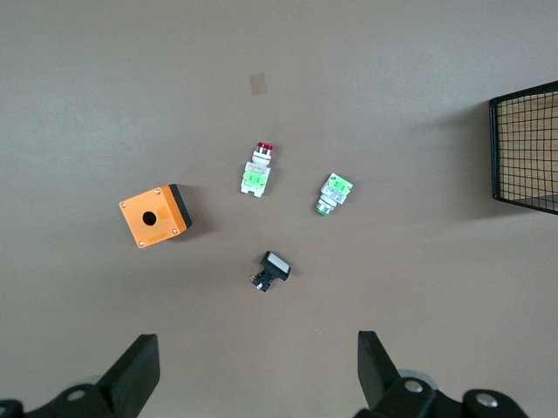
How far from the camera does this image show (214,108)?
53.4cm

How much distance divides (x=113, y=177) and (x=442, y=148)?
0.536 meters

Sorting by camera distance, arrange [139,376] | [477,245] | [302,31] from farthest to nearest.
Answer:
[477,245] > [302,31] > [139,376]

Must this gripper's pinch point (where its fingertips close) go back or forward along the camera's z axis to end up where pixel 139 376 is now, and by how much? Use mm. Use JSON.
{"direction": "back", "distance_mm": 34}

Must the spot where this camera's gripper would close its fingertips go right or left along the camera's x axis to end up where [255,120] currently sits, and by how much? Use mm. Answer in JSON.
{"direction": "left", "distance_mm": 32}

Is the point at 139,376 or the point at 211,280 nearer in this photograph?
the point at 139,376

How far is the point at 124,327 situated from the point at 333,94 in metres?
0.545

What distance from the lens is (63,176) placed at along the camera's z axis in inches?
22.25

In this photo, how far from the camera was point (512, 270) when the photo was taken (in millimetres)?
558

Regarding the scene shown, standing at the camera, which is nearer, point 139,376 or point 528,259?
point 139,376

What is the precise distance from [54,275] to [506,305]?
31.08 inches

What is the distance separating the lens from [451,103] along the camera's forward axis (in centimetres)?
51.6

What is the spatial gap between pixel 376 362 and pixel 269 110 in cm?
46.6

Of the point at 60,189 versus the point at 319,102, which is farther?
the point at 60,189

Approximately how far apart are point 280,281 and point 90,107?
424 millimetres

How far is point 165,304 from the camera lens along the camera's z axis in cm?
59.9

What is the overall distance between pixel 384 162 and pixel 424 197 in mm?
87

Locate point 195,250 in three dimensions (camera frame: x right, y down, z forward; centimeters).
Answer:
(-14.7, 6.4, 57.8)

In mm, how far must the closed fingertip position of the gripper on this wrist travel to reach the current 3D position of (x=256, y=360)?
493

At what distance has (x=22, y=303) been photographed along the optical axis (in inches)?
24.07

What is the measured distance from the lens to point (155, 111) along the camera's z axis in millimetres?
539

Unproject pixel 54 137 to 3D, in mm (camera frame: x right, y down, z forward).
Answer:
(-376, -125, 554)

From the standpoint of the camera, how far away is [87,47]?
0.526m

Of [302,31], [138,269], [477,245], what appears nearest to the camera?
[302,31]

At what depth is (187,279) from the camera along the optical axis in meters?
0.588

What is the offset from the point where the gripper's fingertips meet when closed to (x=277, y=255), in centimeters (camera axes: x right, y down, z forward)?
(0.3, 1.0, 40.8)

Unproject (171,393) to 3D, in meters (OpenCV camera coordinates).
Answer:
(-0.208, 0.340, 0.632)
